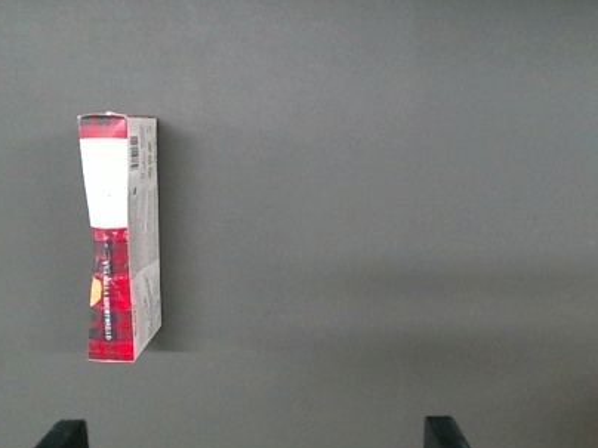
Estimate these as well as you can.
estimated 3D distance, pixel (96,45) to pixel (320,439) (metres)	0.439
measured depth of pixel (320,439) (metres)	0.586
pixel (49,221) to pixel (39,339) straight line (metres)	0.121
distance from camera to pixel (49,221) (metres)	0.542
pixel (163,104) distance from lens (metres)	0.524
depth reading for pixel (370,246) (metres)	0.549
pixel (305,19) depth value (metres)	0.511
